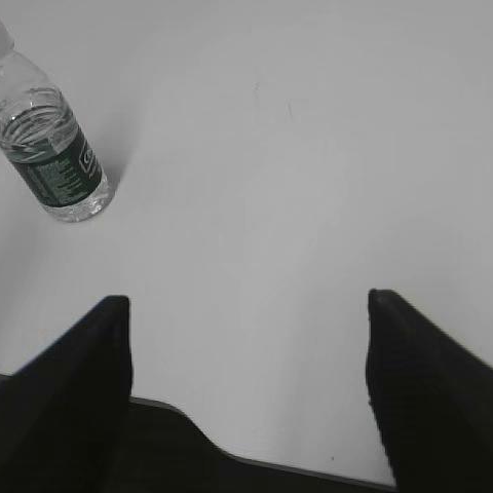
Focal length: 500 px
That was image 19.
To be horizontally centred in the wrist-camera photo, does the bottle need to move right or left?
right

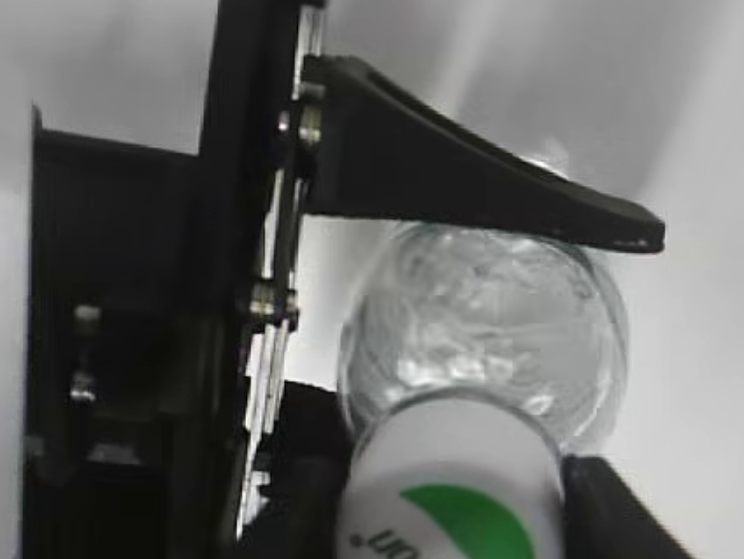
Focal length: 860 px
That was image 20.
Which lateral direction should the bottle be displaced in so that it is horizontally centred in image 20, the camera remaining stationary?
left

